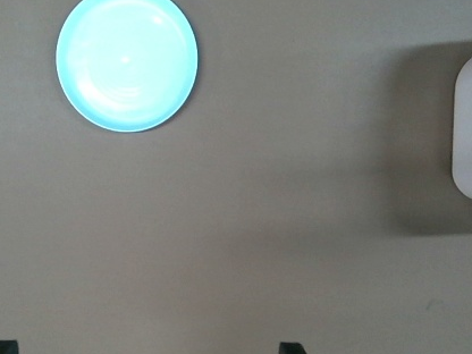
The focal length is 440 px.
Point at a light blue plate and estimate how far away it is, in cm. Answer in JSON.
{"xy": [125, 45], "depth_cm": 57.6}
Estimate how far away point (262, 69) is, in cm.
58.2
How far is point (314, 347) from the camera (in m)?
0.646
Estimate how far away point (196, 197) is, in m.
0.614
